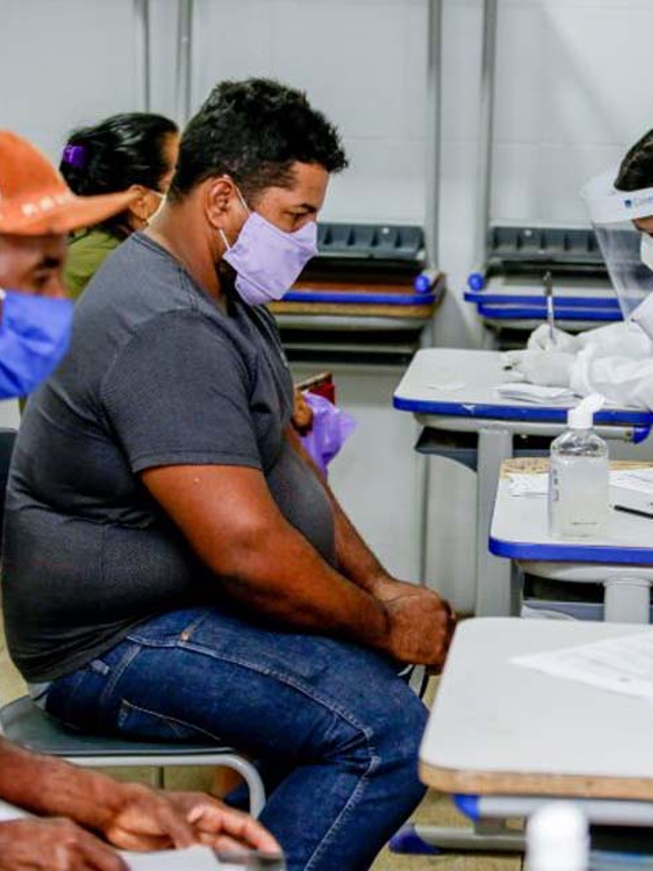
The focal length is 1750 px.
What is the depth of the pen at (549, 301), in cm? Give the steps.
Edge pixels: (547, 271), (550, 340)
Physical span across the line of sight ≈ 16.1 cm
Span in the image = √((550 - 547)² + (340 - 271)²) = 69 px
Depth = focal length · physical span / span in the image = 1750 · 16.1 / 69 = 408.3 cm
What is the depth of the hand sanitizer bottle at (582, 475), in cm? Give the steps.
Edge pixels: (581, 398), (581, 538)
Physical span across the line of sight ≈ 20.1 cm
Span in the image = 538 - 398 = 140 px
Depth = focal length · physical span / span in the image = 1750 · 20.1 / 140 = 251.2 cm
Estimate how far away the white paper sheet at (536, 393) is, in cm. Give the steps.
Edge pixels: (495, 388), (575, 400)
Physical span across the line of sight ≈ 16.9 cm
Span in the image = √((575 - 495)² + (400 - 388)²) = 81 px
Depth = focal length · physical span / span in the image = 1750 · 16.9 / 81 = 365.1 cm
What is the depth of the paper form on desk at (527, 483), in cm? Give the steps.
Edge pixels: (507, 484), (548, 484)
Physical span across the line of sight ≈ 6.6 cm
Span in the image = 548 - 507 = 41 px
Depth = focal length · physical span / span in the image = 1750 · 6.6 / 41 = 281.7 cm
